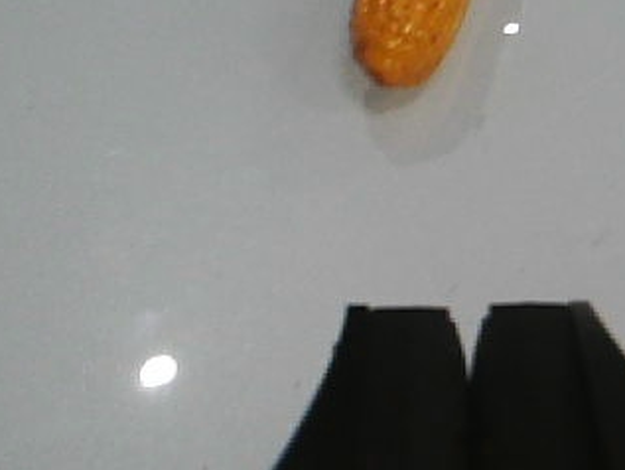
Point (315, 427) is 15.1 centimetres above the tabletop.
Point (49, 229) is 0.0 centimetres above the tabletop.
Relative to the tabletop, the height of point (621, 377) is 15.2 centimetres.
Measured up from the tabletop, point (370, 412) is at 15.2 centimetres.
